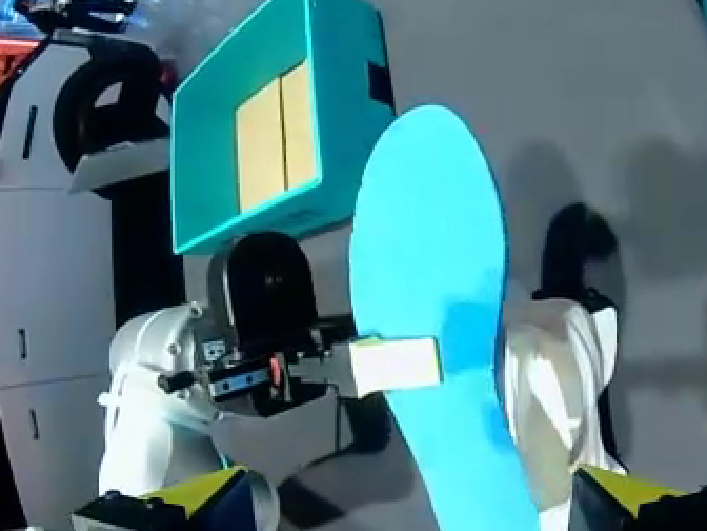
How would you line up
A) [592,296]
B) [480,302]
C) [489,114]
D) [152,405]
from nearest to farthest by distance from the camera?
[480,302]
[152,405]
[592,296]
[489,114]

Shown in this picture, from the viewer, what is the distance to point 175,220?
697 millimetres

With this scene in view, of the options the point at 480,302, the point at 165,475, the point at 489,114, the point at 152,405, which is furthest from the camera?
the point at 489,114

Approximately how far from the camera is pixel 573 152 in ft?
1.31

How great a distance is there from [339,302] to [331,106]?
0.28 m

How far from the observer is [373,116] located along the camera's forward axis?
1.706 feet

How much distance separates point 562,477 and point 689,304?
194 millimetres

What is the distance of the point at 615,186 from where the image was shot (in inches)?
14.49

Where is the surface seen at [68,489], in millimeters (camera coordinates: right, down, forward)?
(-1632, 1152, 1873)

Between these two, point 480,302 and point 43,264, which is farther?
point 43,264

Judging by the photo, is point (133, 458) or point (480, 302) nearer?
point (480, 302)

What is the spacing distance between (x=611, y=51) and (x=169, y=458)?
22.06 inches

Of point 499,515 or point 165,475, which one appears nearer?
point 499,515

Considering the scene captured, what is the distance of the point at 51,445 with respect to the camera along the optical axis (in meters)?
1.89

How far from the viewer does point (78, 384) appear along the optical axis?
211.5cm

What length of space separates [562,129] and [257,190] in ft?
1.69

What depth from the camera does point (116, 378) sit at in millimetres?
387

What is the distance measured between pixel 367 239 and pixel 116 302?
2.64 m

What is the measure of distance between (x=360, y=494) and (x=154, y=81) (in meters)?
3.08

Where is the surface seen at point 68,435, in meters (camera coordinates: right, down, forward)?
(-1.619, 0.864, 1.983)

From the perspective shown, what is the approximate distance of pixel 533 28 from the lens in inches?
16.59

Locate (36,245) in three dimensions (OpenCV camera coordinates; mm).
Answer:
(-1791, -166, 2056)

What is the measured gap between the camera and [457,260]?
197 mm
